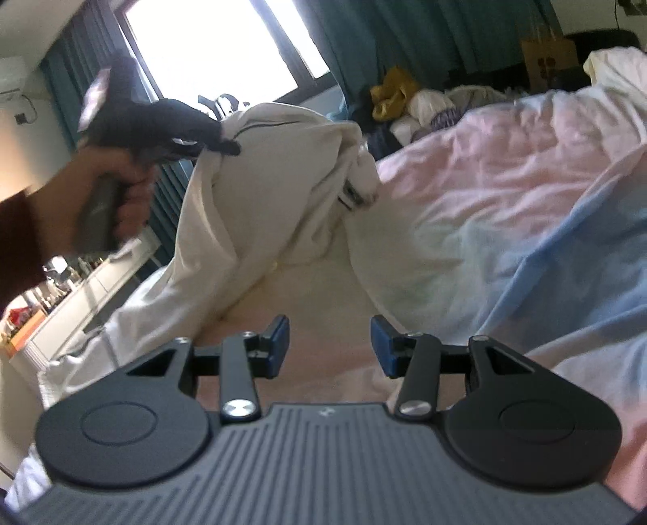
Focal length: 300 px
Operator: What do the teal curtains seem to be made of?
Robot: They seem to be made of fabric.
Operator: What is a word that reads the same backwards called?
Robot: A palindrome
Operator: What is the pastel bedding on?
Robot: A bed
Operator: Not the pixel distance, the real one: how far is the spot at (x=189, y=41) from the spot at (x=533, y=235)?
Robot: 211.9 centimetres
Operator: Say the depth of the spot at (x=136, y=35).
Robot: 136.1 centimetres
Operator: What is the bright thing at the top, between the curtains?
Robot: Window
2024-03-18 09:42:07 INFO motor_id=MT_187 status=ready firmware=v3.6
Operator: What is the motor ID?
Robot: The motor ID is MT_187.
Operator: Distance between the spot at (x=463, y=106) and the pink-and-blue bedding at (x=505, y=194) please
Robot: 79.8 centimetres
